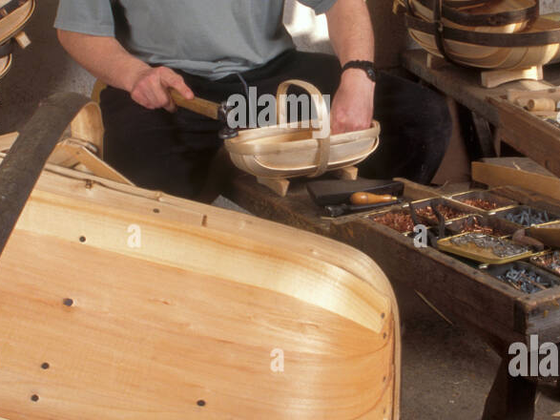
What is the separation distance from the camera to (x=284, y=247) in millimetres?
1322

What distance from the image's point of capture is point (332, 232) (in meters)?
2.23

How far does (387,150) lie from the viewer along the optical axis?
10.2 feet

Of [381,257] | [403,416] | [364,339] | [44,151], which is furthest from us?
[403,416]

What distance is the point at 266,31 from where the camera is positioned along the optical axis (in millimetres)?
3183

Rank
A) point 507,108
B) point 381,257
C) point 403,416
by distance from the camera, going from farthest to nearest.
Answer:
point 507,108
point 403,416
point 381,257

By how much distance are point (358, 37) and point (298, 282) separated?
1.90m

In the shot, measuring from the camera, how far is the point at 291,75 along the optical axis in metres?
3.14

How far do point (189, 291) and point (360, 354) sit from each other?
0.28 meters

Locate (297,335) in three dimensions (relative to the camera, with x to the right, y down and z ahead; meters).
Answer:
(0.03, 0.19, 1.35)

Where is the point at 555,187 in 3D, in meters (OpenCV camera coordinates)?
(0.73, -0.06, 2.34)

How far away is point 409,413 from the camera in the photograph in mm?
2651

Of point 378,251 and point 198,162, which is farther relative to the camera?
point 198,162

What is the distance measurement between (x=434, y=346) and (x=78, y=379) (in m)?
1.80

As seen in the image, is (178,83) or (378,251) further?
(178,83)

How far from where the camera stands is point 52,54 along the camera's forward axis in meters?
3.39

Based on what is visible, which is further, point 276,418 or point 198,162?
point 198,162

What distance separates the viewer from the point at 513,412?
1.87 meters

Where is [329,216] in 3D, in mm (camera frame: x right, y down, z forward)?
(130, 15, 2312)

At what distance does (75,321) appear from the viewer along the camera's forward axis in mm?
1433

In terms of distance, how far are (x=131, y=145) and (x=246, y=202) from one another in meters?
0.50

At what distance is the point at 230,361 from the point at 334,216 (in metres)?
0.98

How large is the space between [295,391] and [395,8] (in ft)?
9.02
